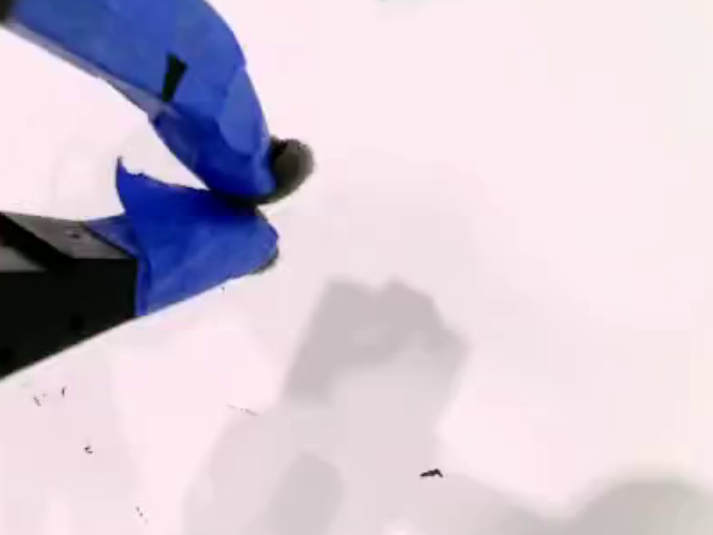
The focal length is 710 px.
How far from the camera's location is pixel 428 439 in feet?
0.489

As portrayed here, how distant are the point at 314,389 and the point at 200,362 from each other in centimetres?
3.9

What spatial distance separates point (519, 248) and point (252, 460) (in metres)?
0.084

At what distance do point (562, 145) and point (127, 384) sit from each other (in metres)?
0.137

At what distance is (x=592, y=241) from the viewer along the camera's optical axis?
0.136 metres

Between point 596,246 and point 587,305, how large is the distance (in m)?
0.011

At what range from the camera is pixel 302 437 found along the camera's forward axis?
167 mm

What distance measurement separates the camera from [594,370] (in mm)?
133

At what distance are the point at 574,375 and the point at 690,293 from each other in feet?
0.081

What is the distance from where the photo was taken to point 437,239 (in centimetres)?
15.4

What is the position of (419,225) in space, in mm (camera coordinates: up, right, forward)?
(9, 14, 157)

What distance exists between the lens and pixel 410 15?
16.4cm

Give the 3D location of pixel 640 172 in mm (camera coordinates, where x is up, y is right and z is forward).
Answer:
(17, 52, 133)

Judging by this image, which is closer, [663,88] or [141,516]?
[663,88]

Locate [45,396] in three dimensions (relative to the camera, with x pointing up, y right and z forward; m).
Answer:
(-0.043, -0.102, 0.223)

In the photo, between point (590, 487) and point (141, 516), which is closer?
point (590, 487)

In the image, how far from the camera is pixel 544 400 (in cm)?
13.7

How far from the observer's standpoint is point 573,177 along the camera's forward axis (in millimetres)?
140

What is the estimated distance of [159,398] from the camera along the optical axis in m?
0.194

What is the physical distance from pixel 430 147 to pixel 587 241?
0.041 m
